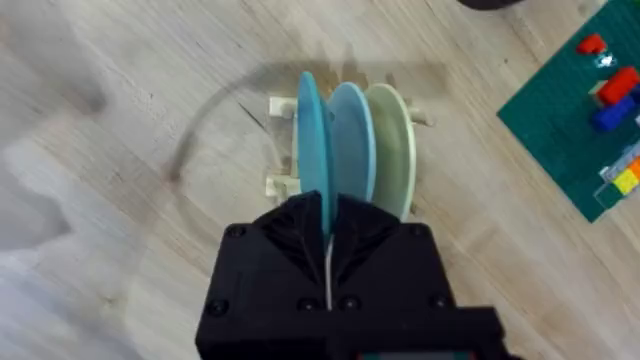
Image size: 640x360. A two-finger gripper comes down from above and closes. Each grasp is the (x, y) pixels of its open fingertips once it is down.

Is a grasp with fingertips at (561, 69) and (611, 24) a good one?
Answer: Yes

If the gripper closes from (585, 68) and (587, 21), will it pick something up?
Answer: Yes

